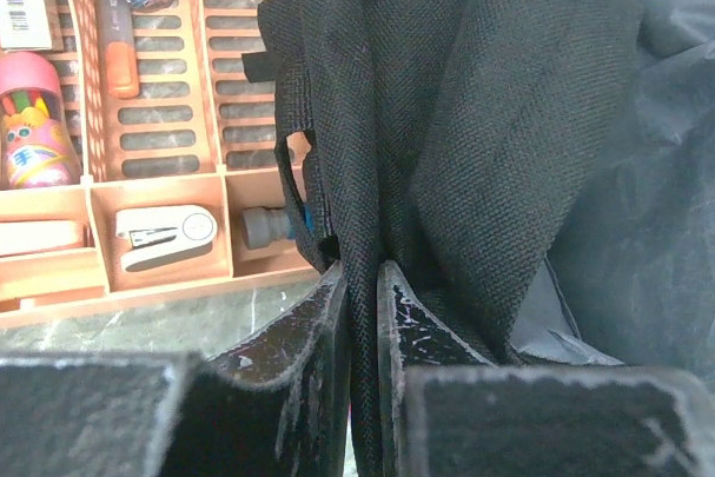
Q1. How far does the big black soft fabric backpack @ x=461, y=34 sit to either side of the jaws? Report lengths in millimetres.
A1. 27 millimetres right.

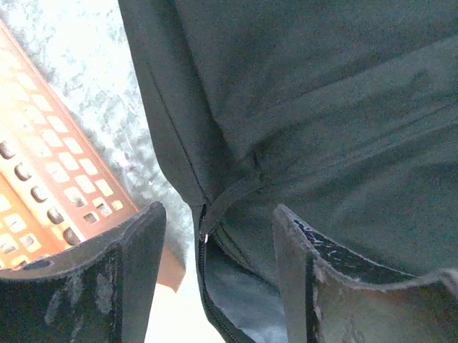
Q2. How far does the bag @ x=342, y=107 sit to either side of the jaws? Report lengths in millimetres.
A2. 67 millimetres right.

